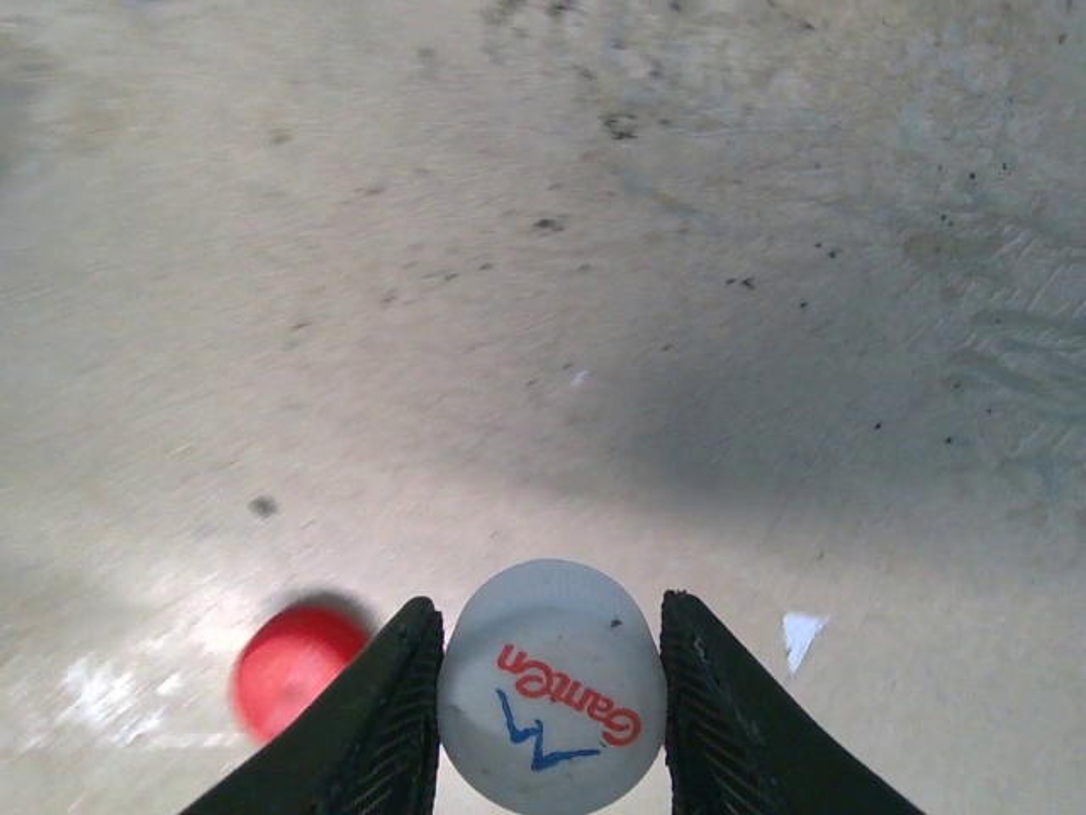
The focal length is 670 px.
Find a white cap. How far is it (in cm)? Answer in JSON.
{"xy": [552, 688], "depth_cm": 8.6}
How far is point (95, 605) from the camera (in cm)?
15.4
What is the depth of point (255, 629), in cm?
15.3
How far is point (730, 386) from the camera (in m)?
0.145
